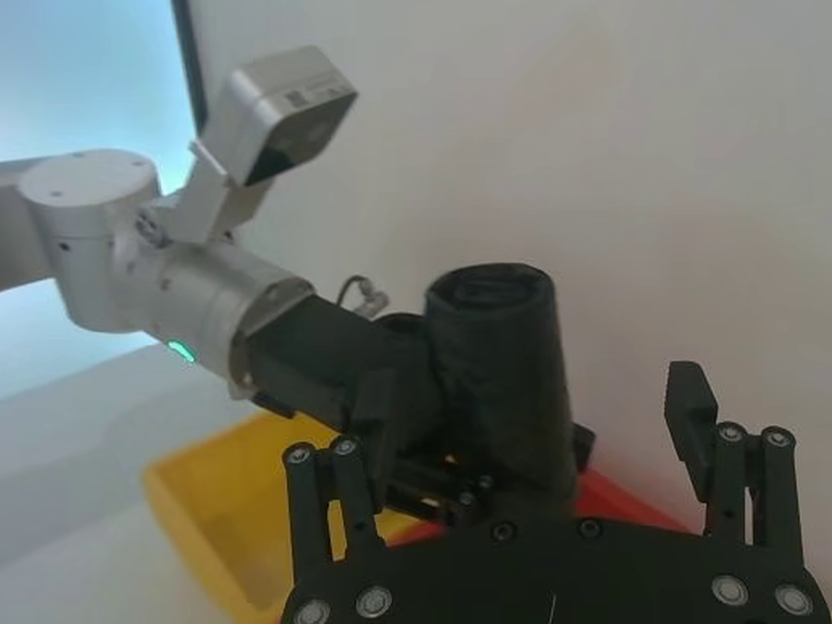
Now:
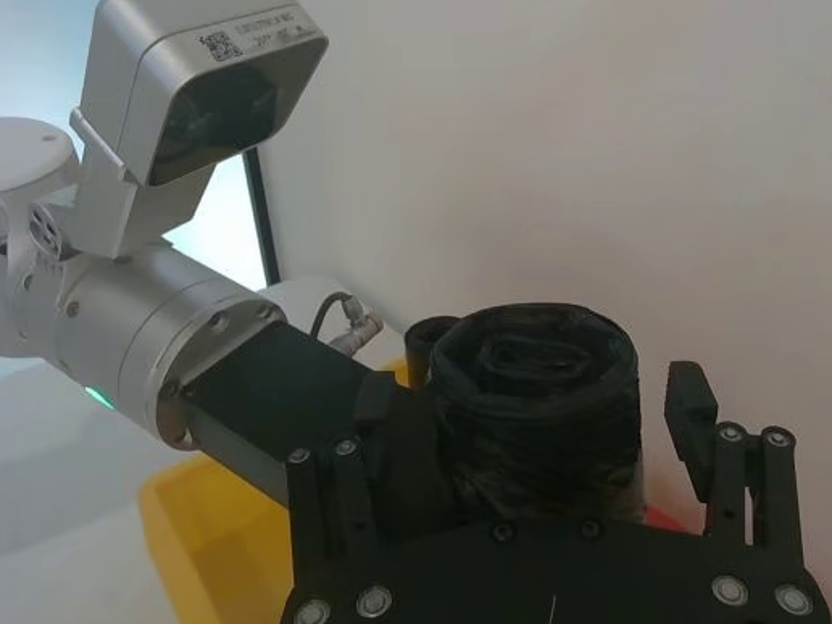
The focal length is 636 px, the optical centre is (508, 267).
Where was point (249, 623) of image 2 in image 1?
[240, 587]
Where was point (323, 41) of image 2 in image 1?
[355, 94]
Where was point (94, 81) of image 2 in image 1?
[209, 120]
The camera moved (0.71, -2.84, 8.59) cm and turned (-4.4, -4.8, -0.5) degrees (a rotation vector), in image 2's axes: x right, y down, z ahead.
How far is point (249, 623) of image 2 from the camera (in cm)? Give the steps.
In image 1: (240, 587)
Lens distortion: small
Without the rotation = (240, 587) rotated by (4.4, 4.8, 0.5) degrees = (306, 517)
Disparity in y = 517 − 623 = -106 px
Pixels from centre = 517 − 267 = 250 px
Depth = (focal length × move down − pixels from centre × move ahead) / disparity = (636 × (-2.84) − 250 × 8.59) / (-106) = (-1806.24 − 2147.5) / (-106) = -3953.74 / (-106) = 37.3 cm
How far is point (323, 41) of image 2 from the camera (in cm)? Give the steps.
In image 1: (355, 94)
Lens distortion: small
Without the rotation = (355, 94) rotated by (4.4, 4.8, 0.5) degrees = (409, 43)
Disparity in x = 409 − 323 = 86 px
Pixels from centre = 409 − 508 = -99 px
Depth = (focal length × move right − pixels from centre × move ahead) / disparity = (636 × 0.71 − (-99) × 8.59) / 86 = (451.56 − (-850.41)) / 86 = 1301.97 / 86 = 15.1 cm
